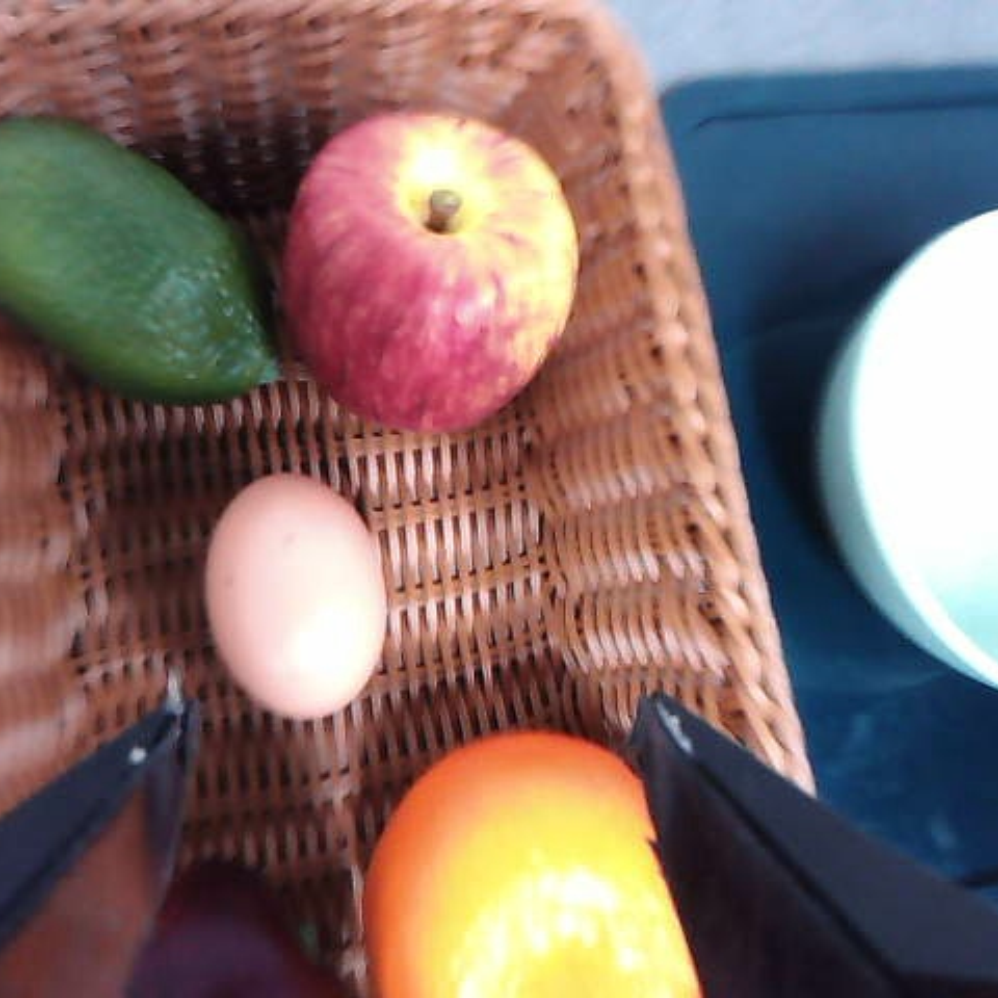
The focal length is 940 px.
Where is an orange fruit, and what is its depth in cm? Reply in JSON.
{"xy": [516, 884], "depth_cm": 19.7}
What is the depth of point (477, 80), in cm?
24.7
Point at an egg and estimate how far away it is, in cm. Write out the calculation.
Location: (296, 581)
Edges: (295, 477), (295, 718)
Span in pixels = 718 - 477 = 241 px
Actual span ~ 5.8 cm
Distance = focal length * actual span / span in pixels = 940 * 5.8 / 241 = 22.6 cm
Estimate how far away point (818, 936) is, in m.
0.080
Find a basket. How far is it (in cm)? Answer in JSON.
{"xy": [28, 514], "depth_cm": 23.6}
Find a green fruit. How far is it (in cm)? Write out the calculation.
Location: (69, 227)
Edges: (53, 345), (177, 181)
Span in pixels = sqrt((177 - 53)**2 + (345 - 181)**2) = 206 px
Actual span ~ 4.7 cm
Distance = focal length * actual span / span in pixels = 940 * 4.7 / 206 = 21.4 cm
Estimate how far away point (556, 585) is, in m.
0.267
